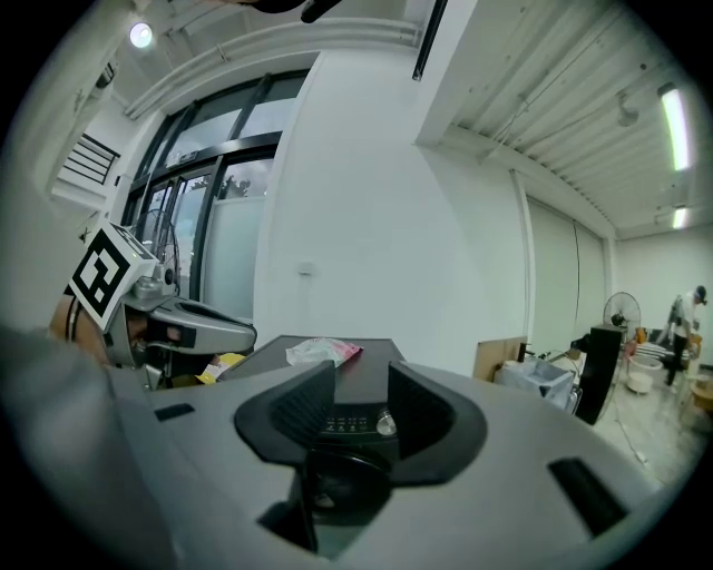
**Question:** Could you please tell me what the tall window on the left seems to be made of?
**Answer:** It seems to be made of glass panes set in a dark frame, probably metal.

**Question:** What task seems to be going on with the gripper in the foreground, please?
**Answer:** Possibly reaching for a silver knob

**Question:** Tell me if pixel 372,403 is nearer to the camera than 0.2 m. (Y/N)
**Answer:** N

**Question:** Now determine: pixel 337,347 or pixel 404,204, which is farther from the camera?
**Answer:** pixel 404,204

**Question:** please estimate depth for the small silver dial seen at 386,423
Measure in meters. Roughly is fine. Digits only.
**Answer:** 0.33

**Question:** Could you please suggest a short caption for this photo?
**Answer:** Wrist-camera view inside a white-walled workspace

